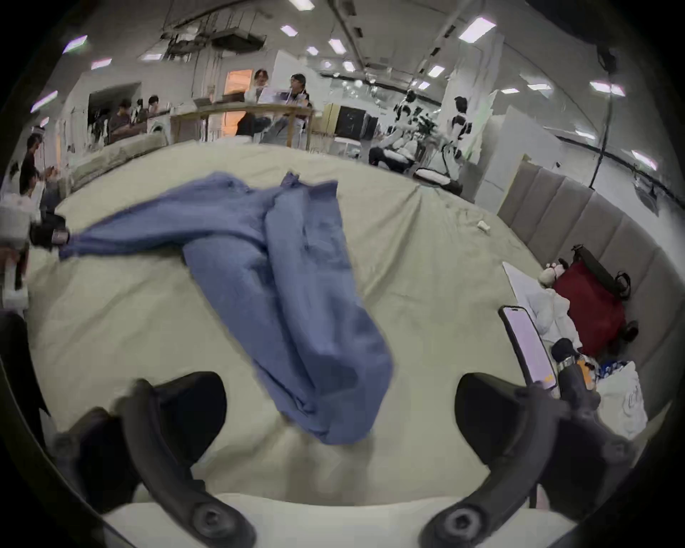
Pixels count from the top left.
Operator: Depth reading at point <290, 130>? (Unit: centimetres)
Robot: In this image, the depth of point <290, 130> is roughly 145.9 cm.
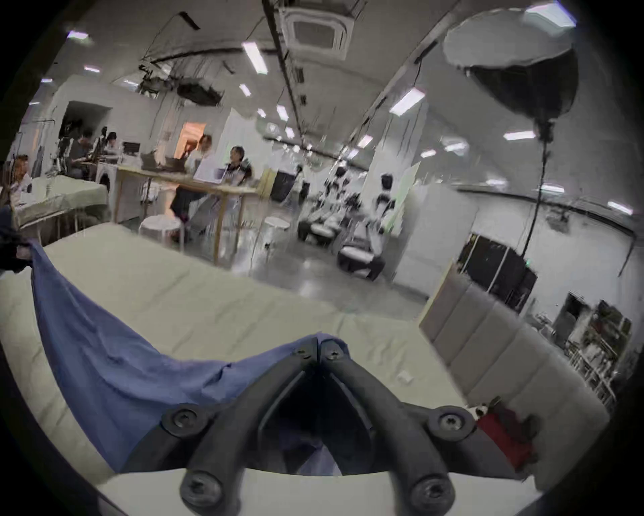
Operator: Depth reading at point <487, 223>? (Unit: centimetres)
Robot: In this image, the depth of point <487, 223> is roughly 508.1 cm.
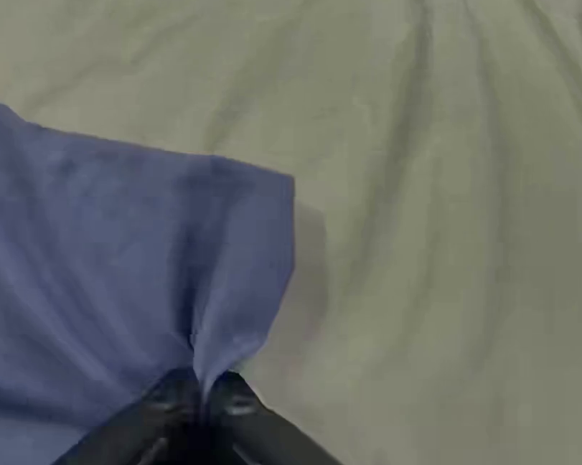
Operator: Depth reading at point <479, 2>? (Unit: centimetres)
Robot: In this image, the depth of point <479, 2> is roughly 31.0 cm.
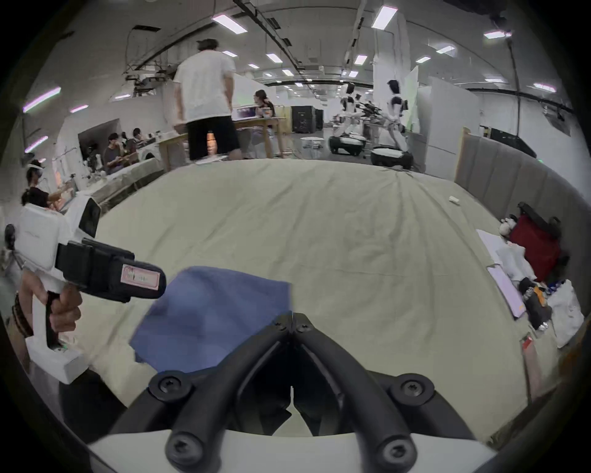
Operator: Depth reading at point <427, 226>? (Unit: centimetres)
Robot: In this image, the depth of point <427, 226> is roughly 40.0 cm.
